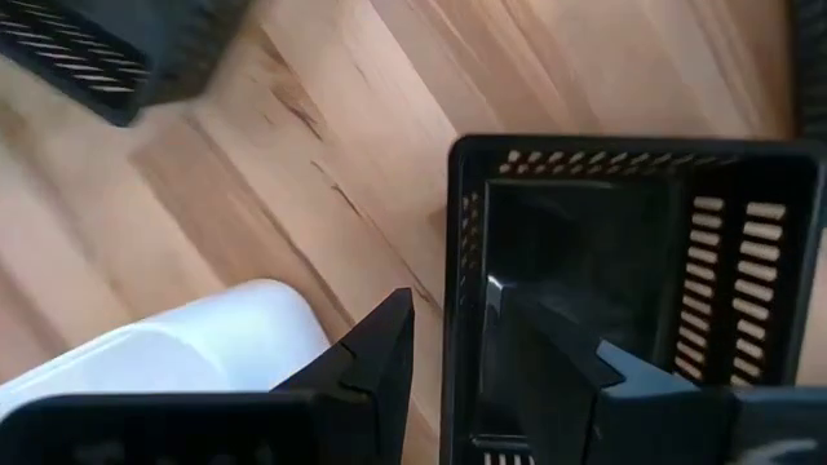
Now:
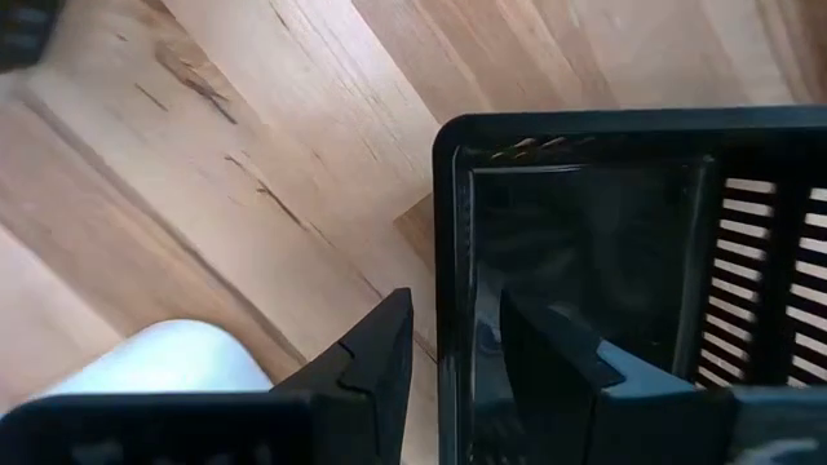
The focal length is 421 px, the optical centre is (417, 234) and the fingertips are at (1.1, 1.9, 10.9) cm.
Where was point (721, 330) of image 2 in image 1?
[691, 324]
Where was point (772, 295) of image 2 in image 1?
[721, 291]
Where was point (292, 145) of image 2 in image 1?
[358, 155]
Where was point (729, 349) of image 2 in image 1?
[696, 340]
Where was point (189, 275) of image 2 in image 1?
[277, 247]
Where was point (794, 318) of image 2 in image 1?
[736, 309]
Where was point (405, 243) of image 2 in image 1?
[434, 233]
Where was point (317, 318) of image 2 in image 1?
[363, 286]
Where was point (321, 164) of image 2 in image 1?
[376, 170]
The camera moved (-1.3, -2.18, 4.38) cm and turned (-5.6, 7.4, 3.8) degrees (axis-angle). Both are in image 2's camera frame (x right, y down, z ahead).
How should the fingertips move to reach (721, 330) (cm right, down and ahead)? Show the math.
Same point in image 1: (691, 324)
Lens distortion: small
Without the rotation = (691, 324) rotated by (5.6, -7.4, -3.8) degrees = (620, 262)
Disparity in x = 620 - 721 = -101 px
Pixels from centre = 620 - 417 = 203 px
Depth = (focal length × move right - pixels from centre × move ahead) / disparity = (421 × (-1.3) - 203 × 4.38) / (-101) = (-547.3 - 889.14) / (-101) = -1436.44 / (-101) = 14.2 cm
Right of the camera ≈ 10.4 cm
Down from the camera ≈ 3.3 cm
From the fingertips = (right, down, depth) - fingertips = (10.4, 3.3, 14.2) - (1.1, 1.9, 10.9) = (9.3, 1.4, 3.3) cm
Between the fingers? no
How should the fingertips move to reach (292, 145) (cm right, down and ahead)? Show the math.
Same point in image 1: (358, 155)
Lens distortion: small
Without the rotation = (358, 155) rotated by (5.6, -7.4, -3.8) degrees = (292, 115)
Disparity in y = 115 - 145 = -30 px
Pixels from centre = 115 - 234 = -119 px
Depth = (focal length × move down - pixels from centre × move ahead) / disparity = (421 × (-2.18) - (-119) × 4.38) / (-30) = (-917.78 - (-521.22)) / (-30) = -396.56 / (-30) = 13.2 cm
Right of the camera = (x - centre x) × depth / focal length = (292 - 417) × 13.2 / 421 = -3.9 cm
Down from the camera = (y - centre y) × depth / focal length = (145 - 234) × 13.2 / 421 = -2.8 cm
From the fingertips = (right, down, depth) - fingertips = (-3.9, -2.8, 13.2) - (1.1, 1.9, 10.9) = (-5.0, -4.7, 2.3) cm
Between the fingers? no
